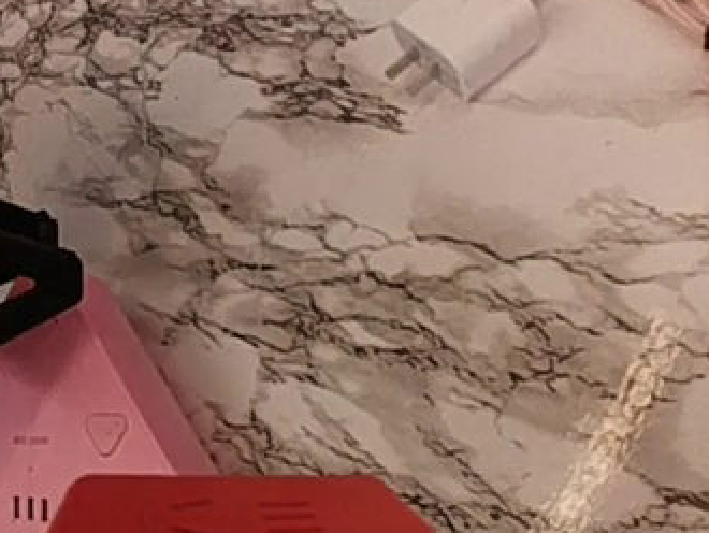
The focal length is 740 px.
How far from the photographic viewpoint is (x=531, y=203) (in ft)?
0.858

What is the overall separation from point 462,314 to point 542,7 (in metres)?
0.139

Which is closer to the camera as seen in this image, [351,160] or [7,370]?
[7,370]

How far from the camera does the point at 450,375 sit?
24.4cm

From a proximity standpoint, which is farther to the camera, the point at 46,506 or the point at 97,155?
the point at 97,155

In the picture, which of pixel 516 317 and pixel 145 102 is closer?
pixel 516 317

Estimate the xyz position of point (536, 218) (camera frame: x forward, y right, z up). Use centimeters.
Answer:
(25.9, 6.5, 1.7)

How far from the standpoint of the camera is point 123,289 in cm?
29.3

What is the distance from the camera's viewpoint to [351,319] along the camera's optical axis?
10.32 inches

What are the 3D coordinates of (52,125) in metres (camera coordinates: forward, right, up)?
(0.347, -0.150, 0.073)

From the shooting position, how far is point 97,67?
355 mm

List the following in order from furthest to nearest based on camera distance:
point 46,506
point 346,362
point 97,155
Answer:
point 97,155 > point 346,362 > point 46,506

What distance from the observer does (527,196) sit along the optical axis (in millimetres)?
263

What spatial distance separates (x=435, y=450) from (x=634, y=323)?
0.078 meters

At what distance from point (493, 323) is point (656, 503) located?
8.0cm

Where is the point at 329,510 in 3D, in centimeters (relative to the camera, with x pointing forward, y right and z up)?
(10.9, -0.3, -3.7)

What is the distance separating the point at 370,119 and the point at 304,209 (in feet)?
0.152

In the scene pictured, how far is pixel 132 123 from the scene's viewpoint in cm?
33.1

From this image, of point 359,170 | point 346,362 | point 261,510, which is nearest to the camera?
point 261,510

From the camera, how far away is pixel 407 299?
0.259 metres

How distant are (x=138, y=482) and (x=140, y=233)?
0.201 meters

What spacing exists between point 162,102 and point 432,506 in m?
0.216

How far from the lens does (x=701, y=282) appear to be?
0.768 ft
